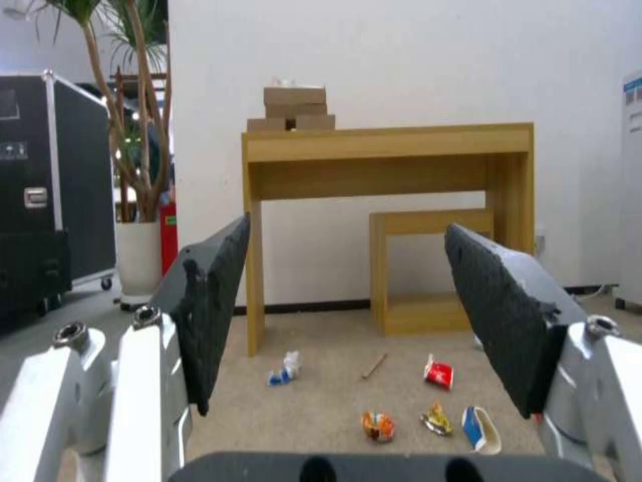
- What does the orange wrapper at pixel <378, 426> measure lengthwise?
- Approx. 8.8 cm.
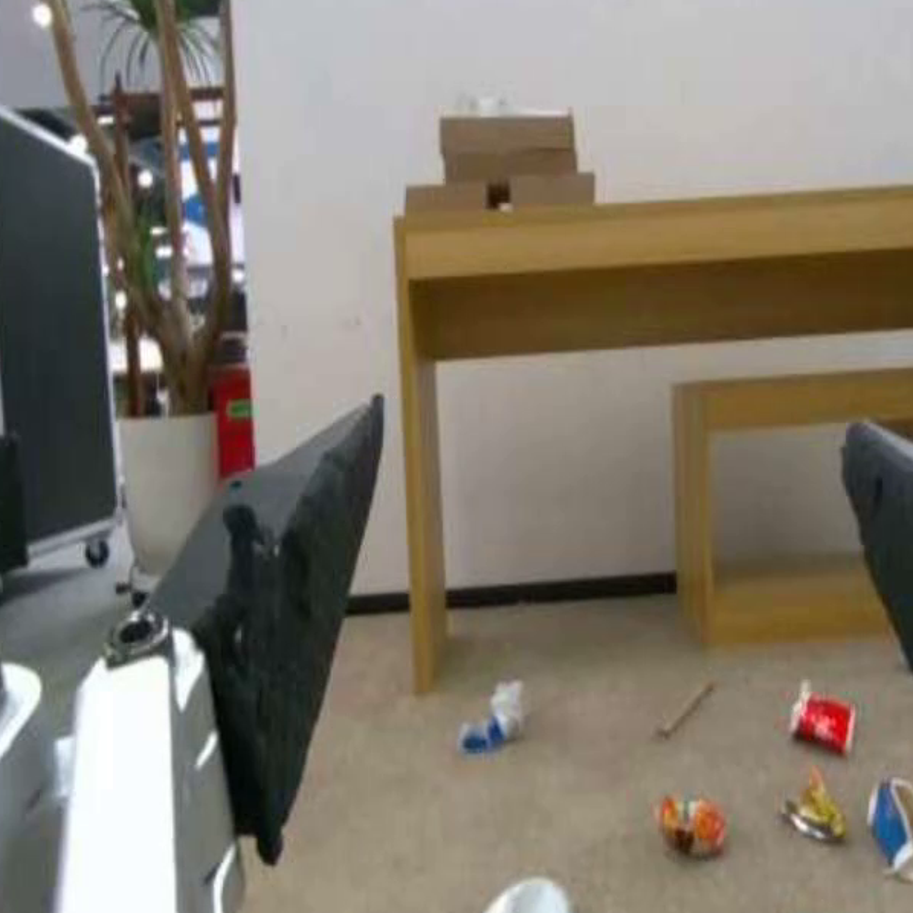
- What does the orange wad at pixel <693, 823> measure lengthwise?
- Approx. 8.9 cm.
